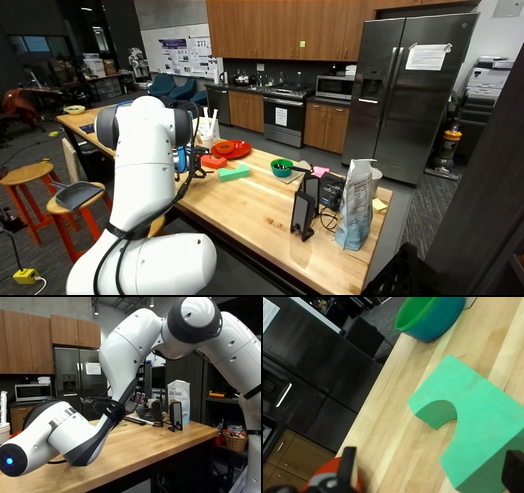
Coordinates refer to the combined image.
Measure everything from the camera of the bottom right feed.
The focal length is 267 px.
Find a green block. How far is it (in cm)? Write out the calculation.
Position in the image: (487, 421)
Edges: (442, 469), (507, 395)
Size in pixels = √((507 - 442)² + (469 - 395)²) = 98 px
Real size ≈ 7.6 cm
Distance = focal length × real size / size in pixels = 267 × 7.6 / 98 = 20.7 cm
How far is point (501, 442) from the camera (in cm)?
18.5
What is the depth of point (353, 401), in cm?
214.4
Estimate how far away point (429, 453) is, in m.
0.30
